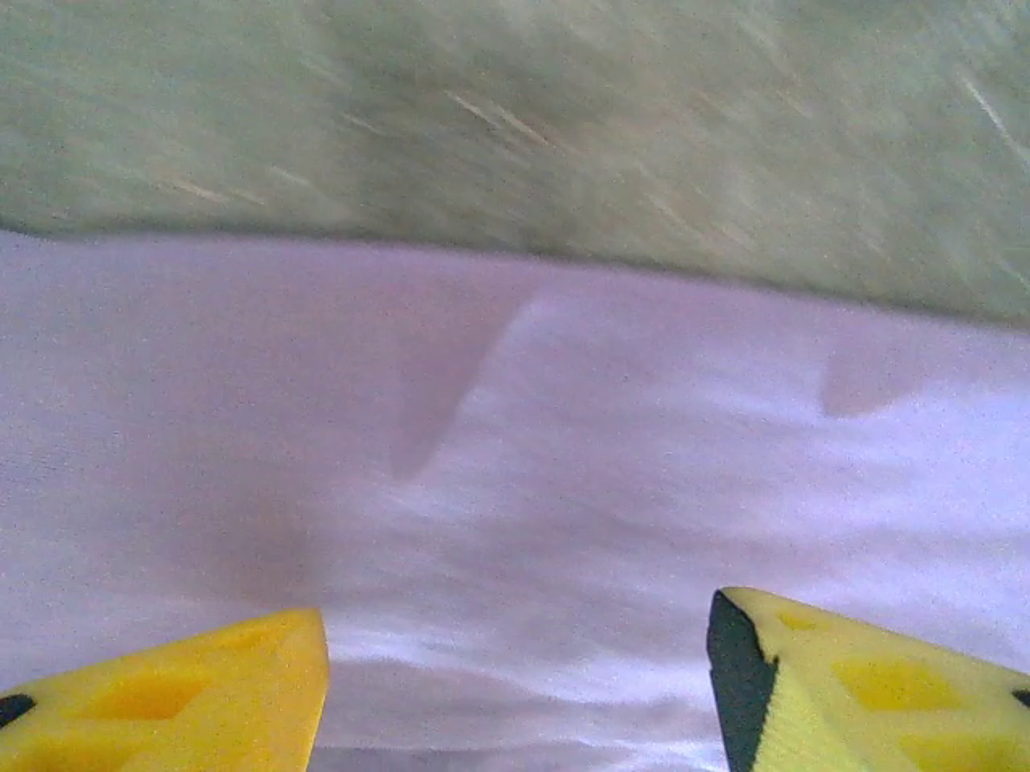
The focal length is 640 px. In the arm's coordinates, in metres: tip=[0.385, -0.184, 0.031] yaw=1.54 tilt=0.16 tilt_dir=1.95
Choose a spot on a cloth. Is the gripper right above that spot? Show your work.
Cloth: at (506, 462)
Spot straight below the gripper: (500, 548)
Gap right in the image ≈ 0.001 m
Gap up in the image ≈ 0.017 m
Image right, in the arm's axes = (cos(yaw), sin(yaw)) = (cos(1.54), sin(1.54)) = (0.031, 1.000)
Image up, in the arm's axes = (-sin(yaw), cos(yaw)) = (-1.000, 0.031)
Move = gap right × image right + gap up × image up = 0.001 × (0.031, 1.000) + 0.017 × (-1.000, 0.031) = (-0.017, 0.002) m
Target = tip + move = (0.385, -0.184) + (-0.017, 0.002) = (0.368, -0.182) m
Length of the move = √((-0.017)² + 0.002²) = 0.017 m
Lined up (within 0.02 m)? 0.017 < 0.02, so yes
